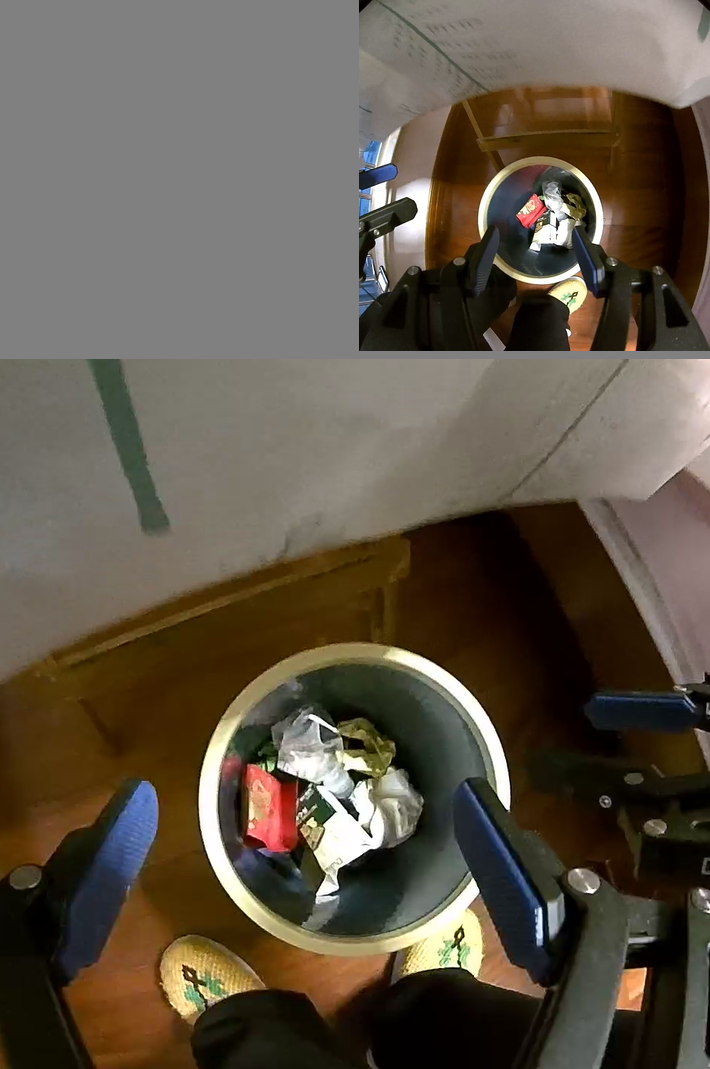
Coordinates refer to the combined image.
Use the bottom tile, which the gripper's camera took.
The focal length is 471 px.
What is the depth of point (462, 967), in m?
0.46
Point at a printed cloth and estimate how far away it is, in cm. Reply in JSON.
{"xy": [226, 416], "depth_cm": 6.9}
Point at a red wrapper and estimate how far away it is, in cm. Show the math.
Position in the image: (268, 807)
Edge pixels: (270, 769), (271, 852)
Span in pixels = sqrt((271 - 270)**2 + (852 - 769)**2) = 83 px
True span ~ 8.3 cm
Depth = focal length * true span / span in pixels = 471 * 8.3 / 83 = 47.1 cm
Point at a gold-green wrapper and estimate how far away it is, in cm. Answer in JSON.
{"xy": [367, 746], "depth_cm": 48.1}
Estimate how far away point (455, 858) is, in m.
0.36
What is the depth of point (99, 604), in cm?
11.0
